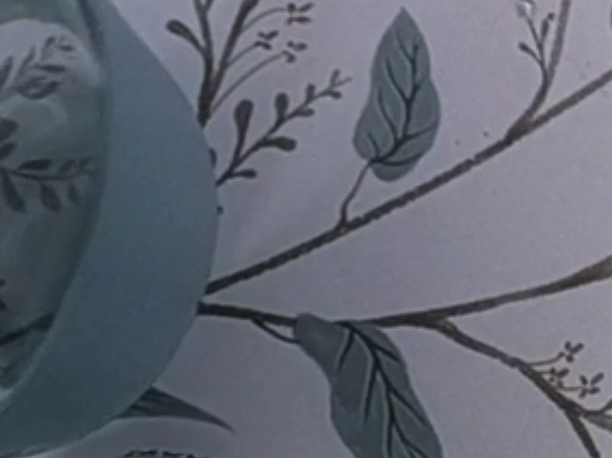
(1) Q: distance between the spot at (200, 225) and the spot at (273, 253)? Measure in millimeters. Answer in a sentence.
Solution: The spot at (273, 253) lies at a distance from the spot at (200, 225) of about 17 millimetres.
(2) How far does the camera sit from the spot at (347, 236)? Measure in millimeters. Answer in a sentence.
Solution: Along the camera's viewing axis, the spot at (347, 236) is 125 millimetres out.
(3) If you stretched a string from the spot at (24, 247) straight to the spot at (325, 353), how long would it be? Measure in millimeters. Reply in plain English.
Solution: Straight-line distance, the spot at (24, 247) to the spot at (325, 353): 66 millimetres.
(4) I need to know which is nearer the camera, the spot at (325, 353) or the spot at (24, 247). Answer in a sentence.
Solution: Between the spot at (325, 353) and the spot at (24, 247), the one more in the foreground is the spot at (24, 247).
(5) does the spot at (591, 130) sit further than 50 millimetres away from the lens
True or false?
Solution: True.
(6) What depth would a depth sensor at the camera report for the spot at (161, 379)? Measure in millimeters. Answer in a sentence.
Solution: The camera sees the spot at (161, 379) at a depth of 124 millimetres.
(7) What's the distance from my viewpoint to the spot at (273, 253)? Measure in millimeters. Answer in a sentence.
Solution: From the lens, the spot at (273, 253) is about 126 millimetres away.
